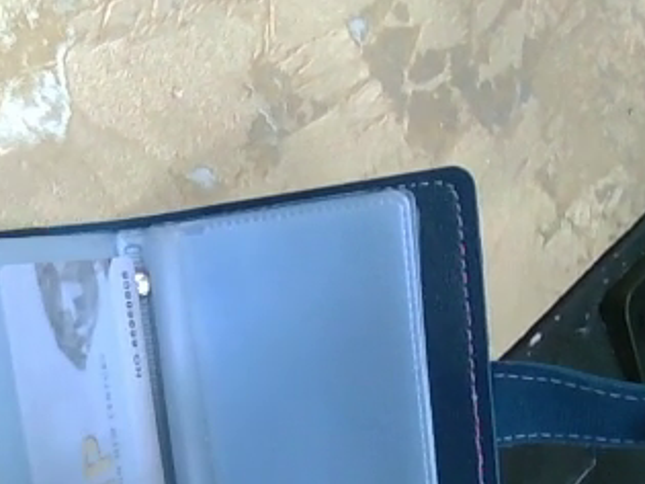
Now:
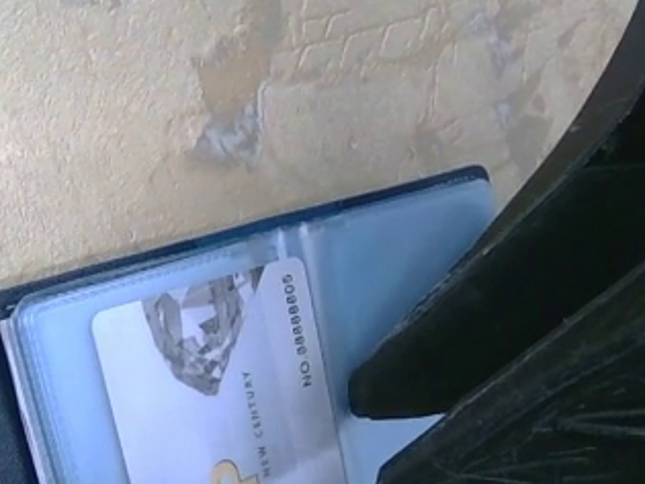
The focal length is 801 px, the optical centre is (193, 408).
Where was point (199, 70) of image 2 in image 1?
out of view
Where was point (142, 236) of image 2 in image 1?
out of view
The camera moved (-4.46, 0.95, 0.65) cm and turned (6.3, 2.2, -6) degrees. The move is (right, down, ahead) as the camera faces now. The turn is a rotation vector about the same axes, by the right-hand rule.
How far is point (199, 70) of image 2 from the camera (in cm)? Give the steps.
Same point in image 1: out of view, so can't triangulate
Depth ~ 16.8 cm
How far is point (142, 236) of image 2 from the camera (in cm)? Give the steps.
Same point in image 1: out of view, so can't triangulate
Depth ~ 16.1 cm
